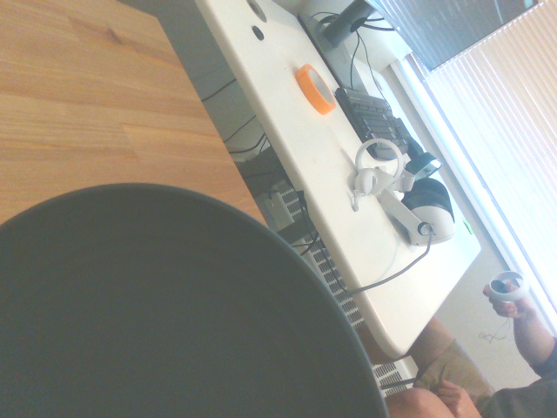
Work out how far the long white desk at (322, 165) is from the camera's viewpoint. Measure in metres. Answer in JSON.
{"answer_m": 0.916}

Report the depth value at the dark keyboard. Measure in metres. Answer in JSON.
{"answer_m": 1.369}

Please tell me whether the surface at (547, 120) or the surface at (92, 176) is farther from the camera. Answer in JSON.
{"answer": "surface at (547, 120)"}

